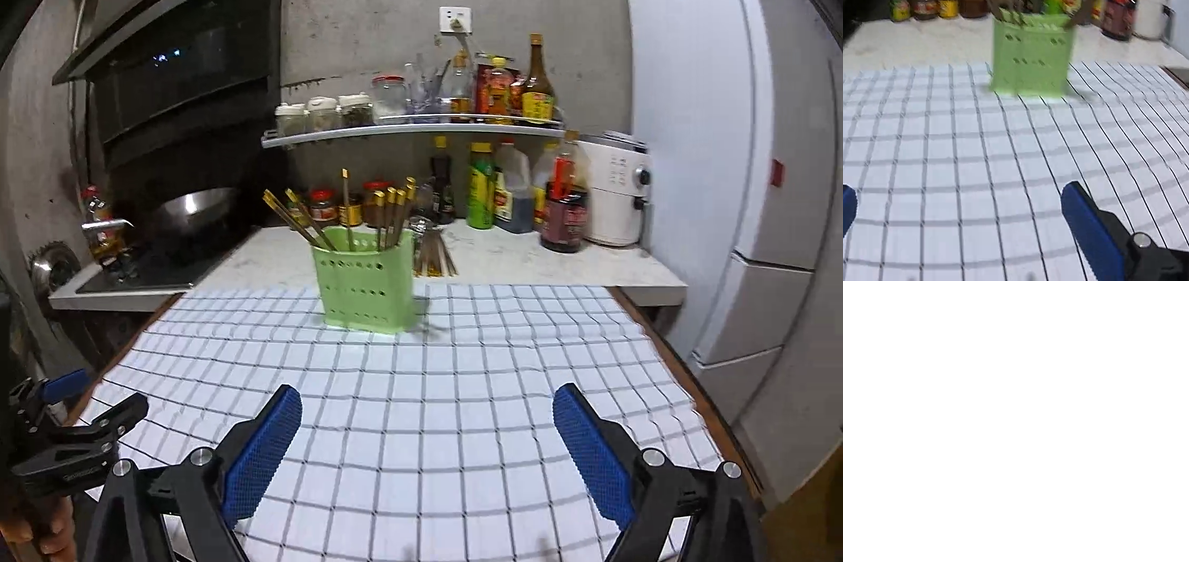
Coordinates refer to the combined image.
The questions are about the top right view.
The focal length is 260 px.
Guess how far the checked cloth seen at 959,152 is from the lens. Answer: About 33.2 centimeters from the camera.
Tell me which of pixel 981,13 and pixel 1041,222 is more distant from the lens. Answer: Pixel 981,13 is the farther one.
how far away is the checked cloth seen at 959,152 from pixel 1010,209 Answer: 10.7 centimeters
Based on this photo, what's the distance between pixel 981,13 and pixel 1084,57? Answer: Approximately 38.7 centimeters.
